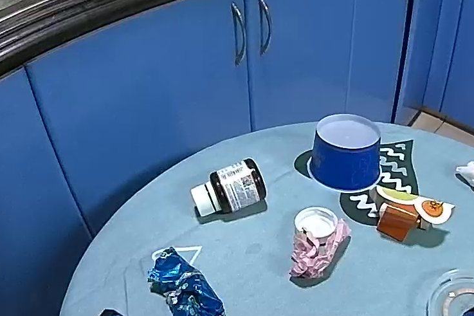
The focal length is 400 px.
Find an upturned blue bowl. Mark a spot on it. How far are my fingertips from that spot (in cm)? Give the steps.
Where the fingertips would meet: at (290, 309), depth ≈ 13.1 cm
Upturned blue bowl: at (348, 151), depth ≈ 40.1 cm
Forward = object depth - fingertip depth = 40.1 - 13.1 = 27.0 cm
Right of the fingertips ≈ 5.8 cm
Down from the fingertips ≈ -9.1 cm
Distance = √(forward² + right² + down²) = √(27.0² + 5.8² + (-9.1)²) = 29.1 cm
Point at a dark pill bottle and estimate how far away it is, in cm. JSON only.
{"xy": [229, 193], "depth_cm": 37.7}
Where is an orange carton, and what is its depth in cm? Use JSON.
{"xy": [407, 217], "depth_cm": 35.3}
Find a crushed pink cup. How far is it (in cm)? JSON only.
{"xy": [318, 240], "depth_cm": 35.1}
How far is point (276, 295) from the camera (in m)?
0.332
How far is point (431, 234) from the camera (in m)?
0.381
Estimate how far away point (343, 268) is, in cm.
35.4
